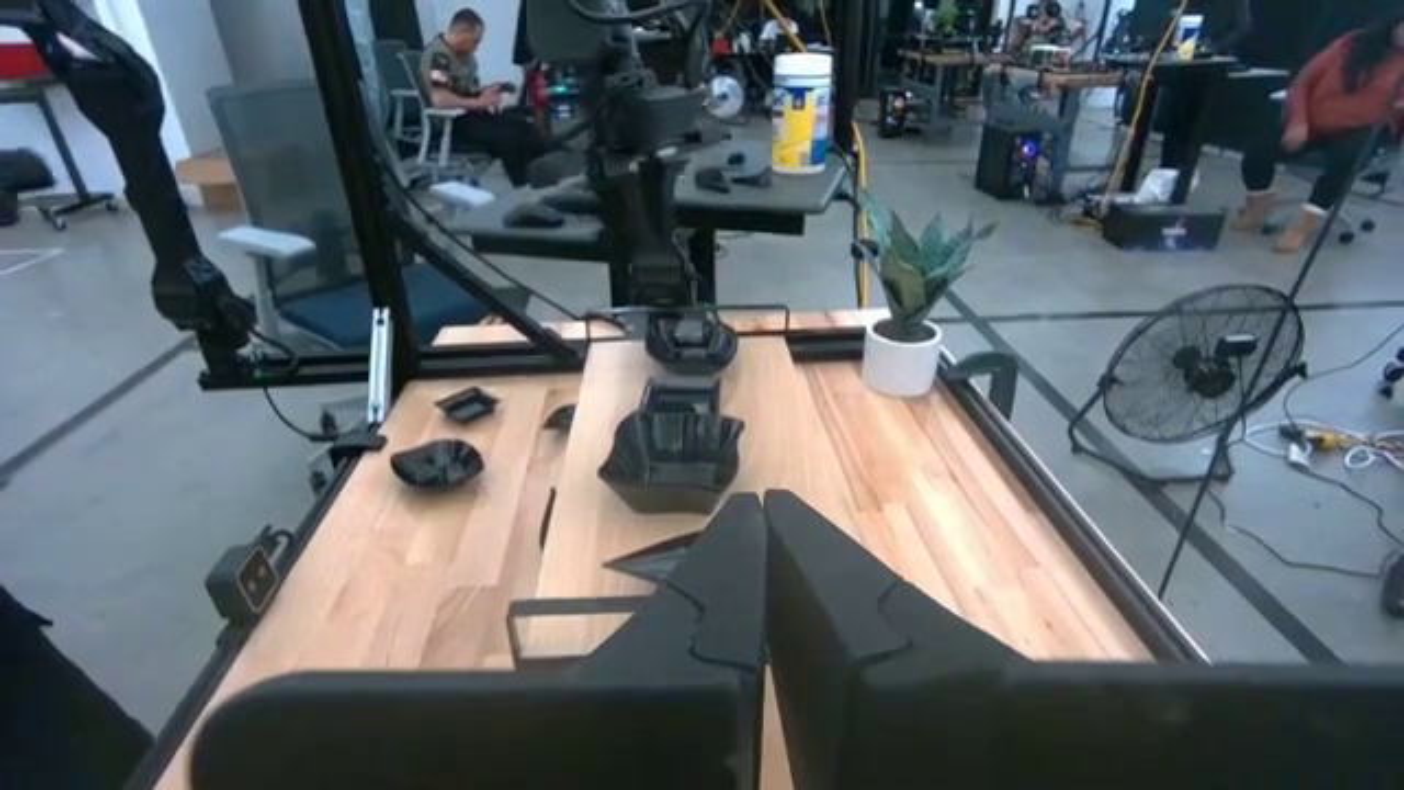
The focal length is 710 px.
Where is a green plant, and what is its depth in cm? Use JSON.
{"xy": [918, 266], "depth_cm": 82.4}
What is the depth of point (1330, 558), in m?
1.871
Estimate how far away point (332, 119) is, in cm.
79.5
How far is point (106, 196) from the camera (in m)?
4.596
